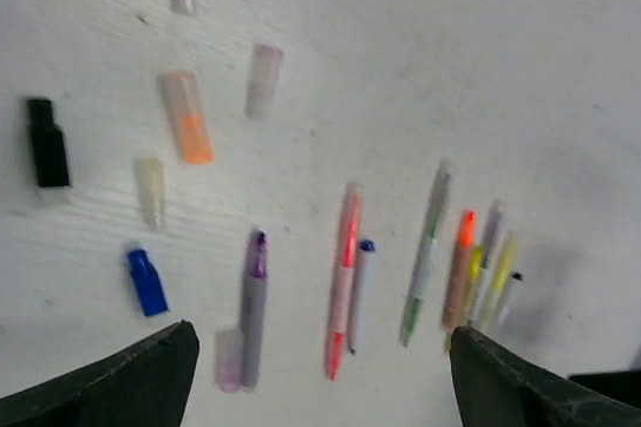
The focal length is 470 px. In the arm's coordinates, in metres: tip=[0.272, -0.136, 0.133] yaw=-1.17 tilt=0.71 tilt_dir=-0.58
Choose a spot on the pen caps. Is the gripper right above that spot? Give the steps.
Pen caps: pixel (149, 191)
Spot straight below the gripper: (192, 222)
Gap right in the picture ≈ -0.018 m
Gap up in the picture ≈ 0.019 m
Picture right, in the arm's axes = (cos(yaw), sin(yaw)) = (cos(-1.17), sin(-1.17)) = (0.390, -0.921)
Picture up, in the arm's axes = (-sin(yaw), cos(yaw)) = (0.921, 0.390)
Move = gap right * picture right + gap up * picture up = -0.018 * (0.390, -0.921) + 0.019 * (0.921, 0.390) = (0.010, 0.024) m
Goal = tip + move = (0.272, -0.136) + (0.010, 0.024) = (0.282, -0.112) m
Length of the move = sqrt(0.010^2 + 0.024^2) = 0.026 m
Lined up (within 0.02 m)? 0.026 >= 0.02, so no
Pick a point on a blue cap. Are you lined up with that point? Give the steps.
Blue cap: pixel (149, 282)
Spot straight below the gripper: (192, 222)
Gap right in the picture ≈ -0.029 m
Gap up in the picture ≈ -0.022 m
Picture right, in the arm's axes = (cos(yaw), sin(yaw)) = (cos(-1.17), sin(-1.17)) = (0.390, -0.921)
Picture up, in the arm's axes = (-sin(yaw), cos(yaw)) = (0.921, 0.390)
Move = gap right * picture right + gap up * picture up = -0.029 * (0.390, -0.921) + (-0.022) * (0.921, 0.390) = (-0.032, 0.018) m
Goal = tip + move = (0.272, -0.136) + (-0.032, 0.018) = (0.240, -0.118) m
Length of the move = sqrt((-0.032)^2 + 0.018^2) = 0.037 m
Lined up (within 0.02 m)? 0.037 >= 0.02, so no
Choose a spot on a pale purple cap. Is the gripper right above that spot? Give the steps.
Pale purple cap: pixel (263, 78)
Spot straight below the gripper: (192, 222)
Gap right in the picture ≈ 0.044 m
Gap up in the picture ≈ 0.065 m
Picture right, in the arm's axes = (cos(yaw), sin(yaw)) = (cos(-1.17), sin(-1.17)) = (0.390, -0.921)
Picture up, in the arm's axes = (-sin(yaw), cos(yaw)) = (0.921, 0.390)
Move = gap right * picture right + gap up * picture up = 0.044 * (0.390, -0.921) + 0.065 * (0.921, 0.390) = (0.077, -0.015) m
Goal = tip + move = (0.272, -0.136) + (0.077, -0.015) = (0.349, -0.151) m
Length of the move = sqrt(0.077^2 + (-0.015)^2) = 0.078 m
Lined up (within 0.02 m)? 0.078 >= 0.02, so no
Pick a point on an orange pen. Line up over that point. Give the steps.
Orange pen: pixel (458, 267)
Spot straight below the gripper: (192, 222)
Gap right in the picture ≈ 0.193 m
Gap up in the picture ≈ -0.077 m
Picture right, in the arm's axes = (cos(yaw), sin(yaw)) = (cos(-1.17), sin(-1.17)) = (0.390, -0.921)
Picture up, in the arm's axes = (-sin(yaw), cos(yaw)) = (0.921, 0.390)
Move = gap right * picture right + gap up * picture up = 0.193 * (0.390, -0.921) + (-0.077) * (0.921, 0.390) = (0.004, -0.208) m
Goal = tip + move = (0.272, -0.136) + (0.004, -0.208) = (0.276, -0.344) m
Length of the move = sqrt(0.004^2 + (-0.208)^2) = 0.208 m
Lined up already (within 0.02 m)? 0.208 >= 0.02, so no
